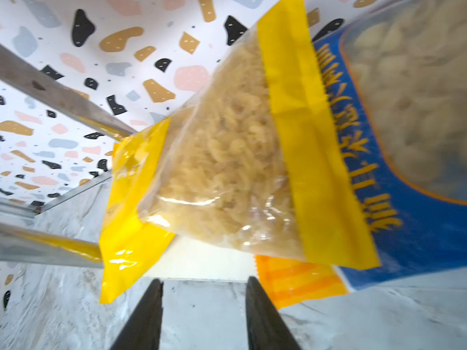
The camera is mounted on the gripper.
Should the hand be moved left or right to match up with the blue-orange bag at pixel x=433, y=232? Right
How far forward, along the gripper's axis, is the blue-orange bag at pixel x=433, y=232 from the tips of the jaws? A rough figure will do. 1 centimetre
